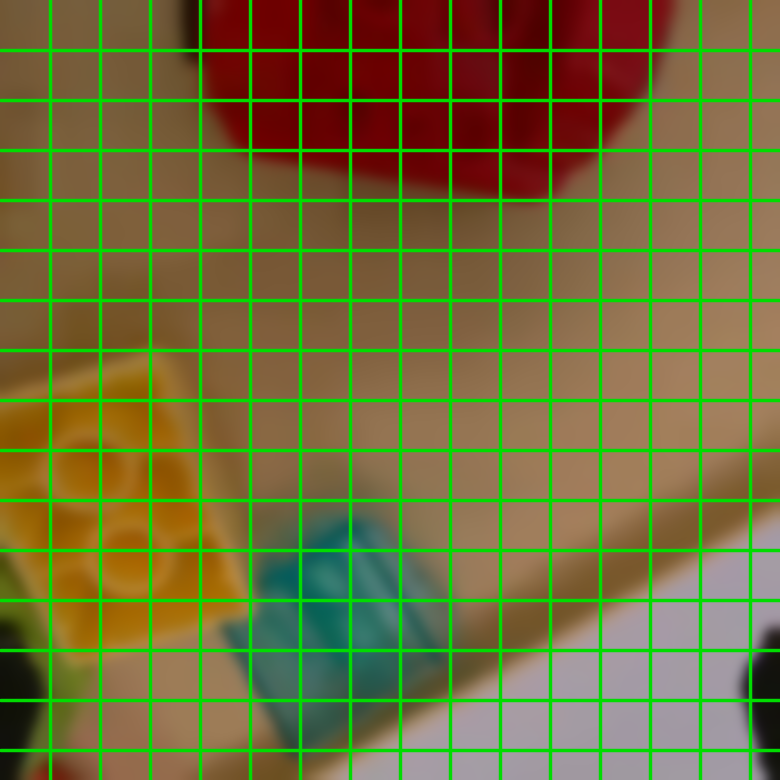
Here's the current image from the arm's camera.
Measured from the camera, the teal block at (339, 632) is 13.3 centimetres away.
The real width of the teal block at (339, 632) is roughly 3.7 centimetres.
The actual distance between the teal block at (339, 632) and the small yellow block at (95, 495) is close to 5.0 centimetres.
